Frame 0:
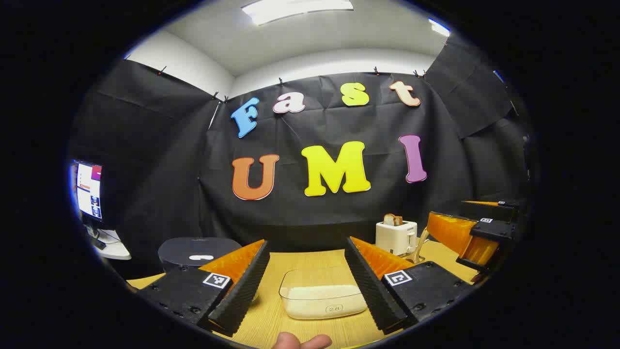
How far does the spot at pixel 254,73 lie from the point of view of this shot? Along the camera's viewing axis, the spot at pixel 254,73 is 1.430 metres out.
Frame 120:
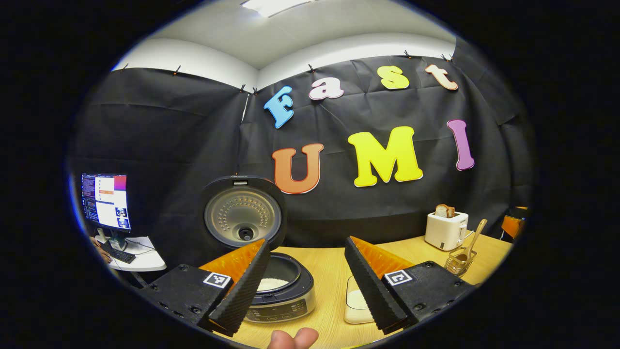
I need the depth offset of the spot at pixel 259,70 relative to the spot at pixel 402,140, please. Measured from the camera, the spot at pixel 259,70 sits behind the spot at pixel 402,140 by 0.890 metres.
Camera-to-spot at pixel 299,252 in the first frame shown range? The estimated depth of the spot at pixel 299,252 in the first frame shown from the camera is 0.668 metres.
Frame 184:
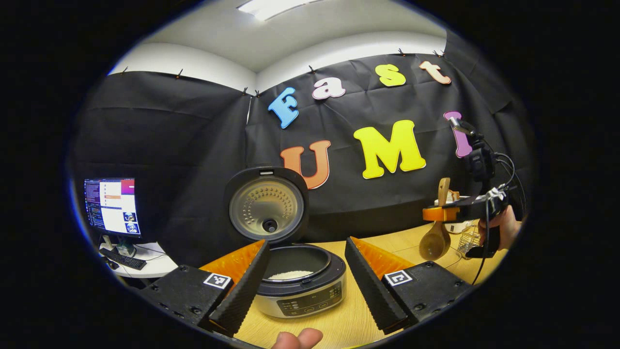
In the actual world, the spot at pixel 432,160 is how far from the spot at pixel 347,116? As the crow flies, the spot at pixel 432,160 to the spot at pixel 347,116 is 0.506 metres.
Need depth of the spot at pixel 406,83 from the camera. The spot at pixel 406,83 appears at a camera distance of 0.584 metres.
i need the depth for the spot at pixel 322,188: The distance between the lens and the spot at pixel 322,188 is 0.762 metres.
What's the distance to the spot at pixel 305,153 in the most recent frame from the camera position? The range from the camera to the spot at pixel 305,153 in the most recent frame is 0.832 metres.
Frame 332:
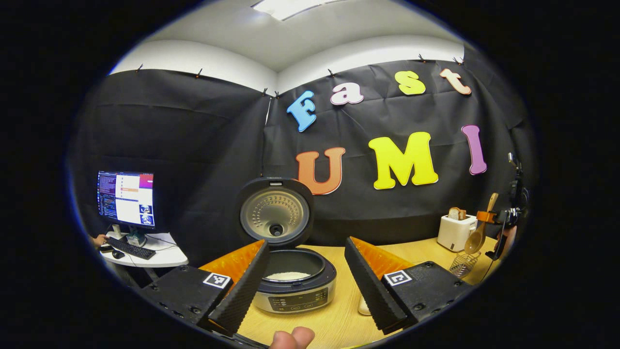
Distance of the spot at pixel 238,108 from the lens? The estimated depth of the spot at pixel 238,108 from the camera is 0.913 metres.
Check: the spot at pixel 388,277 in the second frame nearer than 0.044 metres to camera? No.
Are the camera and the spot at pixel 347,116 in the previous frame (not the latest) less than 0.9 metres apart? Yes.
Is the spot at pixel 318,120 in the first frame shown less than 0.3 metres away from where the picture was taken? No.
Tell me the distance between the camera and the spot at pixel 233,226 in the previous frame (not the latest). The camera depth at the spot at pixel 233,226 in the previous frame (not the latest) is 0.311 metres.
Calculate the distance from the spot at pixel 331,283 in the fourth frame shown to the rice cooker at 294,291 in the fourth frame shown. The segment joining the spot at pixel 331,283 in the fourth frame shown and the rice cooker at 294,291 in the fourth frame shown has a length of 0.081 metres.
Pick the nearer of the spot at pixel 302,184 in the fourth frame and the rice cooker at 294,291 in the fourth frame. Of the two, the spot at pixel 302,184 in the fourth frame and the rice cooker at 294,291 in the fourth frame, the one nearest the camera is the rice cooker at 294,291 in the fourth frame.
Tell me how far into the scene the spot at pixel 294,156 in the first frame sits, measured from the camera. The spot at pixel 294,156 in the first frame is at a depth of 0.786 metres.
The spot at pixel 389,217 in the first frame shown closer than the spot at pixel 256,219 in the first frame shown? Yes.
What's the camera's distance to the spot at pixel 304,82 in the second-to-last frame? The distance from the camera to the spot at pixel 304,82 in the second-to-last frame is 0.879 metres.
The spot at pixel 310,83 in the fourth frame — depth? The spot at pixel 310,83 in the fourth frame lies at roughly 0.947 metres from the camera.
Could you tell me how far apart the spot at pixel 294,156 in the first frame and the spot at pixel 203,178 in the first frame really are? Taking depth into account, the spot at pixel 294,156 in the first frame and the spot at pixel 203,178 in the first frame are 0.606 metres apart.
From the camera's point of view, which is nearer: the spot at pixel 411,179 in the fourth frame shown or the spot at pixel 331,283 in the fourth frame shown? The spot at pixel 411,179 in the fourth frame shown and the spot at pixel 331,283 in the fourth frame shown differ in depth, and the closer of them is the spot at pixel 331,283 in the fourth frame shown.
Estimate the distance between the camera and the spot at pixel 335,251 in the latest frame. The spot at pixel 335,251 in the latest frame sits 0.647 metres from the camera.
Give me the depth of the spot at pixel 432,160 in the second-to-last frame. Seen from the camera, the spot at pixel 432,160 in the second-to-last frame lies at a depth of 0.551 metres.
